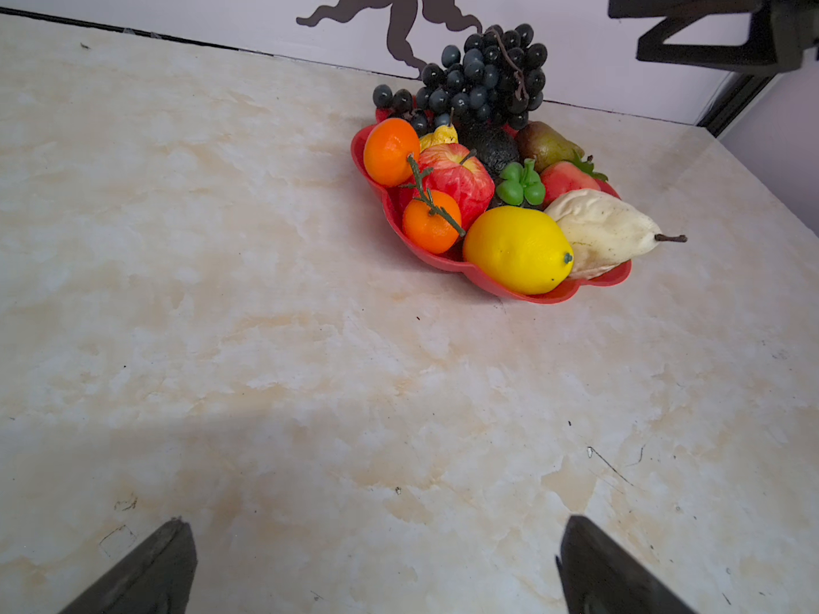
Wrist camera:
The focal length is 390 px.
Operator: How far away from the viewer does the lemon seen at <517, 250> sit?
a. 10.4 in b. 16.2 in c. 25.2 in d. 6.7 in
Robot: a. 10.4 in
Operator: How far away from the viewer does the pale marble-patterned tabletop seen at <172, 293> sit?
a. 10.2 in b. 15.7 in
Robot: a. 10.2 in
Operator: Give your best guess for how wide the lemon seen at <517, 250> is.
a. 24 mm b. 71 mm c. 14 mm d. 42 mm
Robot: b. 71 mm
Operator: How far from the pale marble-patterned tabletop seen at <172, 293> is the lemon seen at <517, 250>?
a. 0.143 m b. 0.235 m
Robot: b. 0.235 m
